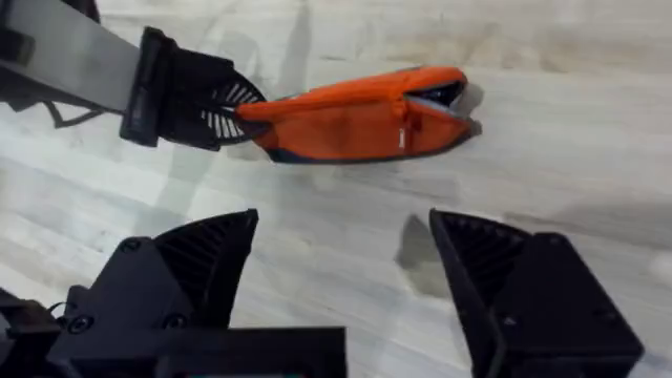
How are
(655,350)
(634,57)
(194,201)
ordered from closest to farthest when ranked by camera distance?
(655,350)
(634,57)
(194,201)

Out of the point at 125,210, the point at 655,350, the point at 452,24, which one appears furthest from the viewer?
the point at 125,210

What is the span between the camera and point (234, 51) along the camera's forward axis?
50.7 centimetres

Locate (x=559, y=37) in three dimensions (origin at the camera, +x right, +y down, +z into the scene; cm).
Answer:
(19.7, -13.2, 34.6)

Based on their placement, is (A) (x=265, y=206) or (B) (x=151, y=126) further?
(A) (x=265, y=206)

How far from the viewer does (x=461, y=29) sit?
38.3 cm

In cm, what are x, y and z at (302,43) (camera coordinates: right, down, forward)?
(-4.6, -16.9, 46.2)

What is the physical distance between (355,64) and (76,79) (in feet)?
0.864

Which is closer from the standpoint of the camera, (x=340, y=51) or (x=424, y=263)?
(x=424, y=263)

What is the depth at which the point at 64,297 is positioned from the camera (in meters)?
0.605

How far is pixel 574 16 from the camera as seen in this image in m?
0.342

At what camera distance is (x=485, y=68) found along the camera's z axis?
370mm

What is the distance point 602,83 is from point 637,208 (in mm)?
109

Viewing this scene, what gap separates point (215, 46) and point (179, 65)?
0.598 ft

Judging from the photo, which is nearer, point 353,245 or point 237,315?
point 353,245

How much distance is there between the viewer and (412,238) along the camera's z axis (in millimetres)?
383

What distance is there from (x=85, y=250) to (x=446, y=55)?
59.1 cm

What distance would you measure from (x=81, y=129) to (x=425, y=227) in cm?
58.2

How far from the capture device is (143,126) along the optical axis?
0.334 meters

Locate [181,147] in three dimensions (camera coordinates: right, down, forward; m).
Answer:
(-0.220, -0.050, 0.530)

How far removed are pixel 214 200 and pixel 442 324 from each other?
0.312 metres

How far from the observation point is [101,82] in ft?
0.993

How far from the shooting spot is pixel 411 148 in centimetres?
36.0
